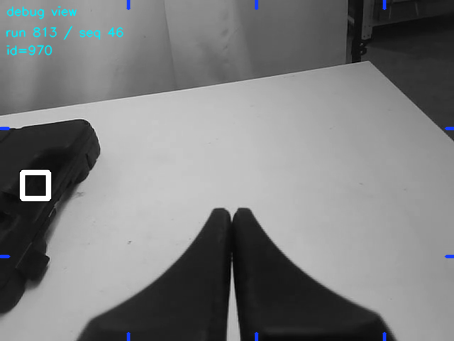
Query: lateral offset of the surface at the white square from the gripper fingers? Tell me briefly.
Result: About 0.224 m left, I think.
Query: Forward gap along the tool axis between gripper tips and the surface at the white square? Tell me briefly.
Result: Estimated 0.282 m.
